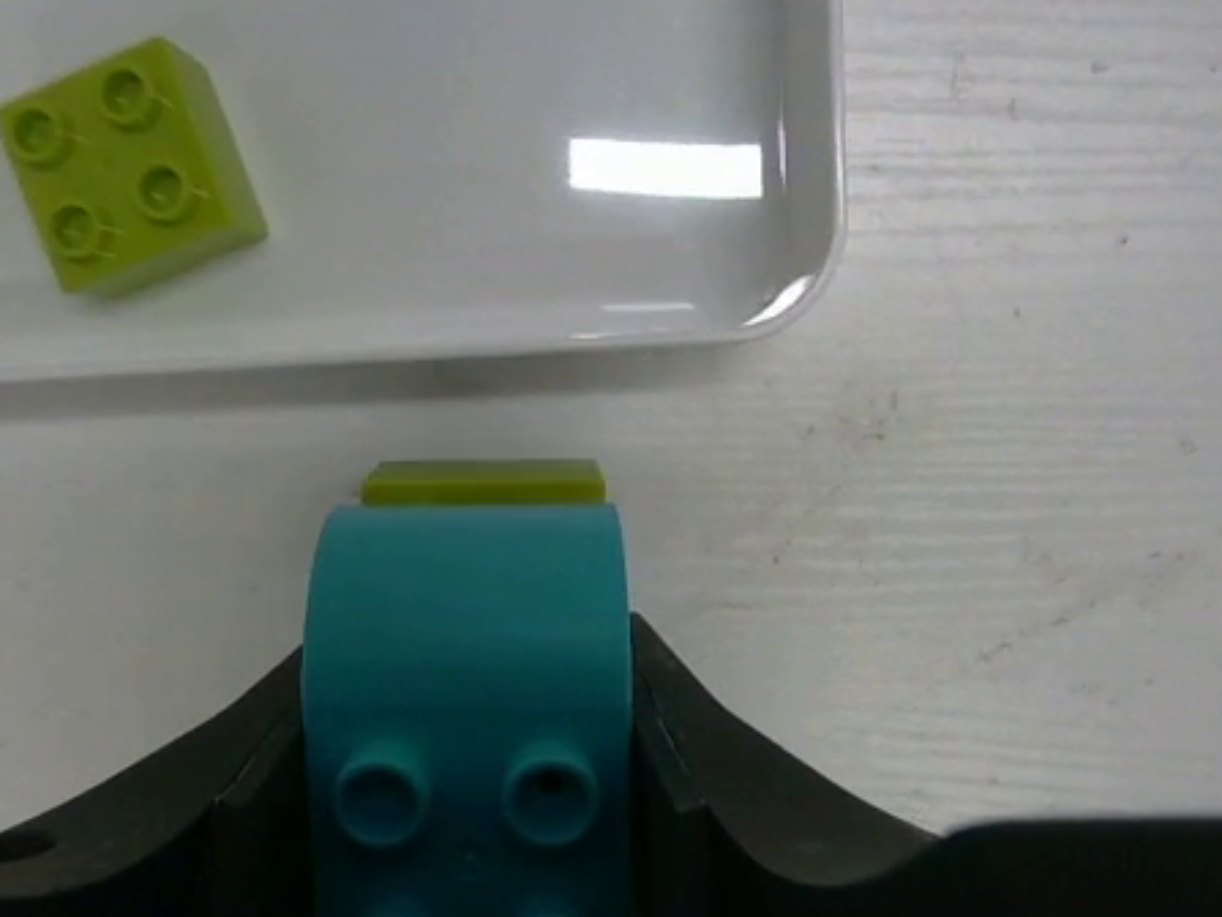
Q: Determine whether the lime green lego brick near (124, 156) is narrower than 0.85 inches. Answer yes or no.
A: No
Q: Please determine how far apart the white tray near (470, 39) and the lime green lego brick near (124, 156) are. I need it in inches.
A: Approx. 2.4 inches
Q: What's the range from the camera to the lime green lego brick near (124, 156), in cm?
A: Approx. 17.0 centimetres
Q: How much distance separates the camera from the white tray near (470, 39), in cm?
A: Approx. 18.3 centimetres
